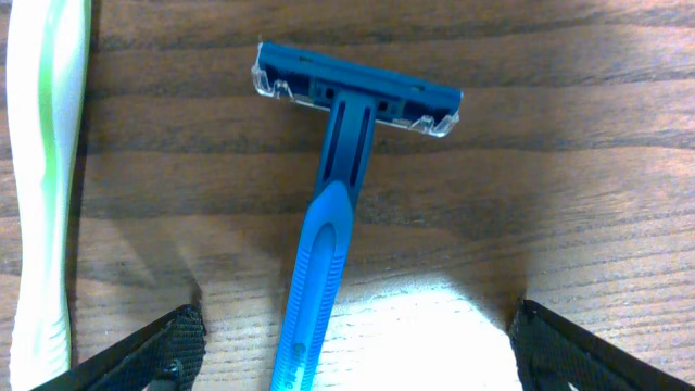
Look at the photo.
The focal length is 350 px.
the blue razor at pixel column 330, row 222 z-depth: 7 cm
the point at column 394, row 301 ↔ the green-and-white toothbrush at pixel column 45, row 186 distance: 9 cm
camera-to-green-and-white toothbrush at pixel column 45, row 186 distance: 8 cm
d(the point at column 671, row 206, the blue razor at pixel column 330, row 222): 9 cm
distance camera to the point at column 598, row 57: 8 cm
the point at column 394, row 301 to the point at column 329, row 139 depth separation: 3 cm
